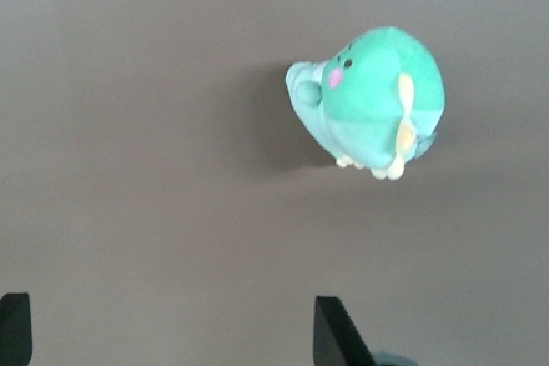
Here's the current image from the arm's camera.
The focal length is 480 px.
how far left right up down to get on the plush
Right by 14.7 centimeters, up by 5.5 centimeters

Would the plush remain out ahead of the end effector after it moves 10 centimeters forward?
Yes

